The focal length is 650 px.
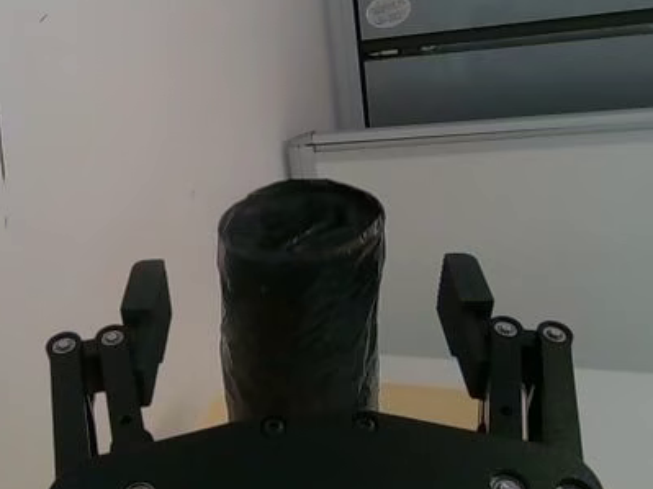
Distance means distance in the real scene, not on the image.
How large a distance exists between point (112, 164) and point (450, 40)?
2.651 ft

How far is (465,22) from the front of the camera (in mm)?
1093

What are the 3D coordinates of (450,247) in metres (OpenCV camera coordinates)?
(0.163, 0.003, 0.868)

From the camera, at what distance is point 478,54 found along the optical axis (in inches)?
43.56

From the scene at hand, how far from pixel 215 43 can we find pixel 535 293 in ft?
1.71

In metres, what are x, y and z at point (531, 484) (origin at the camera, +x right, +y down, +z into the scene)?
(0.034, 0.040, 0.113)

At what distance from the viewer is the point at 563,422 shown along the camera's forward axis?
0.472 feet

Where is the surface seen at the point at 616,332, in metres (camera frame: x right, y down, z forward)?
(0.370, 0.112, 0.859)

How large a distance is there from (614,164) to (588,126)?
57 millimetres

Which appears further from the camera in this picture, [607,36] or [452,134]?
[607,36]

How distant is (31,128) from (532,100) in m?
0.93

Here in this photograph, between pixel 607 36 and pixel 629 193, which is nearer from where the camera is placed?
pixel 629 193

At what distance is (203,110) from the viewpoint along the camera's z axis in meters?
0.61

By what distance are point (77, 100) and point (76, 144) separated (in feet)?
0.10

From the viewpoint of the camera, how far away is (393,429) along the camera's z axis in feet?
0.40

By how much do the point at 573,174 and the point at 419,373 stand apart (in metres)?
0.32

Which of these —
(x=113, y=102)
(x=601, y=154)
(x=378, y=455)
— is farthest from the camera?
(x=601, y=154)

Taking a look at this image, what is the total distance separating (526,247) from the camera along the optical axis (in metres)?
0.85

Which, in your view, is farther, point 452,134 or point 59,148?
point 452,134

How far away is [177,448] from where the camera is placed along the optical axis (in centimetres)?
11.8

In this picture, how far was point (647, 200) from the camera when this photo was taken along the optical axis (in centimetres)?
79.7

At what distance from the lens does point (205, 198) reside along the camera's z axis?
623mm

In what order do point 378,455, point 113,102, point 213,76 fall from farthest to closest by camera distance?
point 213,76
point 113,102
point 378,455
